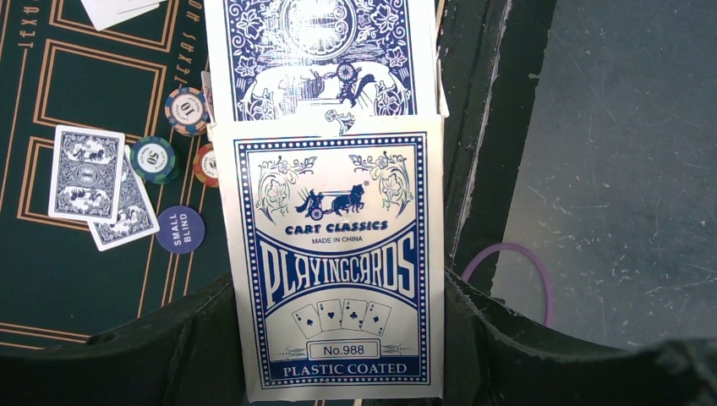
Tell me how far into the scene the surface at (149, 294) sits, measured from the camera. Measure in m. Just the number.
0.355

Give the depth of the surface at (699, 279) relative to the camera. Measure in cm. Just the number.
40.5

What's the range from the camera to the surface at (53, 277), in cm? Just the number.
34.5

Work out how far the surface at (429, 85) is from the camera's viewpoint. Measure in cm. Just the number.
10.1

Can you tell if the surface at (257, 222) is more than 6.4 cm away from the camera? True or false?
True.

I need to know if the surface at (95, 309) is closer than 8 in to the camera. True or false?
False.

